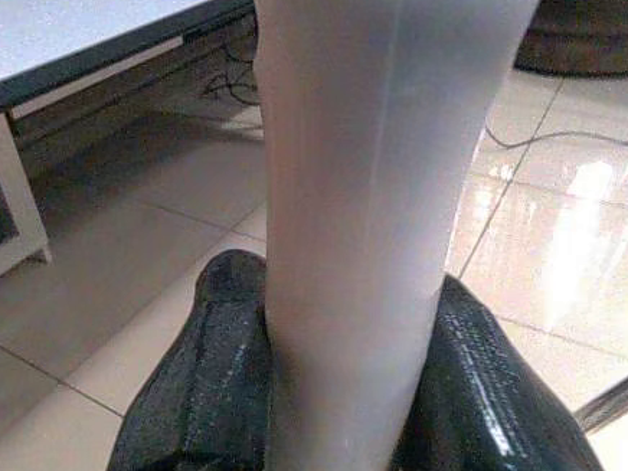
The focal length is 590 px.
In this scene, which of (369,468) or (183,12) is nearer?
(369,468)

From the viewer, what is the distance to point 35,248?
120.3 centimetres

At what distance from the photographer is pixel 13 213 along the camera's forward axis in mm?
1147

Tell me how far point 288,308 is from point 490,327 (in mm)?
27

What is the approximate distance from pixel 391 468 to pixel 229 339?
34 millimetres

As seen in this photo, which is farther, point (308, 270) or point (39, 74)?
point (39, 74)

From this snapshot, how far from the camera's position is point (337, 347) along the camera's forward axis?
66 millimetres

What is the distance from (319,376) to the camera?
0.067 metres

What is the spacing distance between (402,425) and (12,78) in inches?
15.35

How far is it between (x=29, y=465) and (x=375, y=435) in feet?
3.087

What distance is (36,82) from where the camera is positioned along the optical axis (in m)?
0.395

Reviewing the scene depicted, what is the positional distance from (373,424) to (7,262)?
4.102 ft

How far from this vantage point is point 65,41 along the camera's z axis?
1.415ft

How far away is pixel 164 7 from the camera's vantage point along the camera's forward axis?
0.497 meters

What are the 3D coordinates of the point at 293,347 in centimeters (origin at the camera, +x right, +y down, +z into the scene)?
(-0.2, 1.3, 6.7)

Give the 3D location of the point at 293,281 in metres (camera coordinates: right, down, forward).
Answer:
(-0.002, 0.005, 0.064)

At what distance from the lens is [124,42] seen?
0.449 m

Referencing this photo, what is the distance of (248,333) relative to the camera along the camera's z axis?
0.066 meters

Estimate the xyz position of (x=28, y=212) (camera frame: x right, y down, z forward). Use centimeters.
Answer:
(-59.2, -4.7, 117.7)

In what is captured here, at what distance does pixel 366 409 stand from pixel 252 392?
0.018 metres
